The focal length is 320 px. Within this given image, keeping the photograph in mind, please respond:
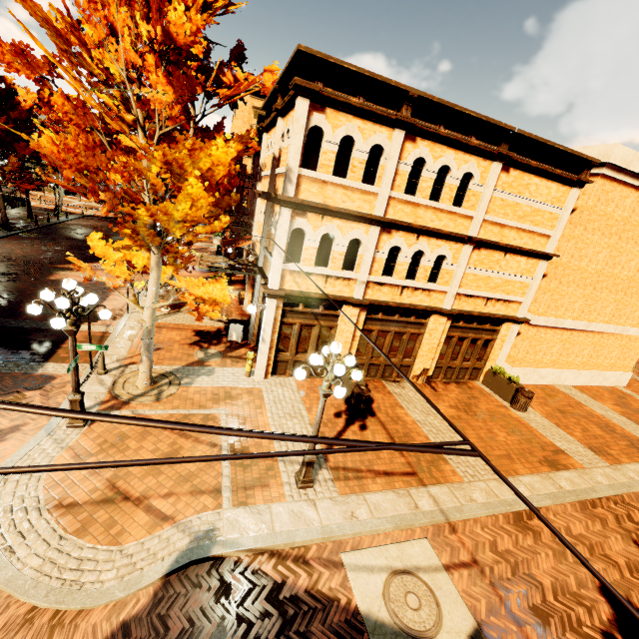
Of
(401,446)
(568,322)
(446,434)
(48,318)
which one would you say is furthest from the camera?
(568,322)

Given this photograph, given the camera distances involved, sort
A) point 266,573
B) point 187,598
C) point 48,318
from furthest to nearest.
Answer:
point 48,318, point 266,573, point 187,598

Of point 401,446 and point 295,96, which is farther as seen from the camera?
point 295,96

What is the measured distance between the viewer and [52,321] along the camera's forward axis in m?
6.25

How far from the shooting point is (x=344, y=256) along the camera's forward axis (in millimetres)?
10836

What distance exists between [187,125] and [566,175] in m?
12.9

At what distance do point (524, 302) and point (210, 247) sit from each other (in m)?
28.0

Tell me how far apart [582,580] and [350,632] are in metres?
5.43

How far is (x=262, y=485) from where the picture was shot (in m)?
7.32

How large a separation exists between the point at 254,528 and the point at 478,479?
6281mm

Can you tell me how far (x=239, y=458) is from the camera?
1.58m

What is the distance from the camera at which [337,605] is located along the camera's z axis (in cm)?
552

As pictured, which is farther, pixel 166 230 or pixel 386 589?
pixel 166 230

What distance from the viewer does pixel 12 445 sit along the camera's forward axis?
23.4ft

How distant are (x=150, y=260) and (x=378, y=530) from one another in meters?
9.11

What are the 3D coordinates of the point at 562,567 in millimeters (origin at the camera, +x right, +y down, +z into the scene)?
(5368, 5478, 7055)

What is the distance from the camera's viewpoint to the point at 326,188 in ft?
31.7

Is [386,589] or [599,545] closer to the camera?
[386,589]

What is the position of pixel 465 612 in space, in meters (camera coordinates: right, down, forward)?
(2.66, 5.32, 5.80)

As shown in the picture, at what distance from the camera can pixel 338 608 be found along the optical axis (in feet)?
18.0

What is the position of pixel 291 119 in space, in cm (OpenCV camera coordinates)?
(-88, -618, 986)

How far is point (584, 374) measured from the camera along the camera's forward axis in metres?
17.0

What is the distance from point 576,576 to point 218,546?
7.64 metres
